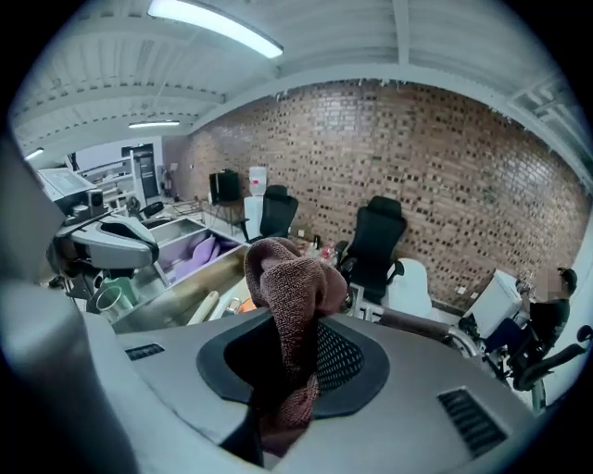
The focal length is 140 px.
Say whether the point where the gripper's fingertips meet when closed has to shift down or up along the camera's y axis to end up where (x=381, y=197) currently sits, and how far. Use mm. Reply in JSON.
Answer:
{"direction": "up", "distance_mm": 487}

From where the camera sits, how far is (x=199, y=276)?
0.31 metres

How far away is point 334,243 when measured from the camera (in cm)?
200.7

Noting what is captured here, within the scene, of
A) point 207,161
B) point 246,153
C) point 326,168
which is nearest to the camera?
point 326,168

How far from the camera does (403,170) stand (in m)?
1.19

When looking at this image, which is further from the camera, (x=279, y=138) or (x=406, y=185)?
(x=279, y=138)

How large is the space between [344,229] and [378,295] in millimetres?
958

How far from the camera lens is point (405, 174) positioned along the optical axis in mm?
1194

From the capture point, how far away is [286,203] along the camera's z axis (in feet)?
5.14

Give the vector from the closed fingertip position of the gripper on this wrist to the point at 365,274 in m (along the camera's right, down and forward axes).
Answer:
(0.790, 0.349, 1.279)

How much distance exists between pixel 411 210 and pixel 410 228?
0.686ft

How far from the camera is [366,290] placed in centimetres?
123.3

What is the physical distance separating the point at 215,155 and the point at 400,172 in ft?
12.83

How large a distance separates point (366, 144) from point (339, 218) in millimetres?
979

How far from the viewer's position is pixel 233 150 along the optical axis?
2569mm

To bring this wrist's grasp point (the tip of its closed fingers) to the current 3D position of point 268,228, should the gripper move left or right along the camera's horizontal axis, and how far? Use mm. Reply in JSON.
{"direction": "left", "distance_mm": 326}

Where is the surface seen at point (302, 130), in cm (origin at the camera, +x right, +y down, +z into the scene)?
(12.8, -150.1, 165.7)

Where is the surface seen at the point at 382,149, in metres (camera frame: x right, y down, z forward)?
(0.982, -0.975, 1.236)

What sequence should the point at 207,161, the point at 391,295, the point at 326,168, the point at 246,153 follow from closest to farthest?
1. the point at 391,295
2. the point at 326,168
3. the point at 246,153
4. the point at 207,161

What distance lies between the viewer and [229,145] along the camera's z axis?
2.60 metres

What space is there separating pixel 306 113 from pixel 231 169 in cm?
204.5

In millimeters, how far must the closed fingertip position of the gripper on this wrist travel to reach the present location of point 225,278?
345

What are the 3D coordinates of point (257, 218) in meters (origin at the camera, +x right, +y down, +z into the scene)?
(-0.610, -0.330, 2.290)

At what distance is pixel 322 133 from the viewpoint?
5.028 feet

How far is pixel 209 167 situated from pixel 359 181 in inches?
151.25

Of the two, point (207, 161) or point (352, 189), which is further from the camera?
point (207, 161)

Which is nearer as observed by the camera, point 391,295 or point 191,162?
point 391,295
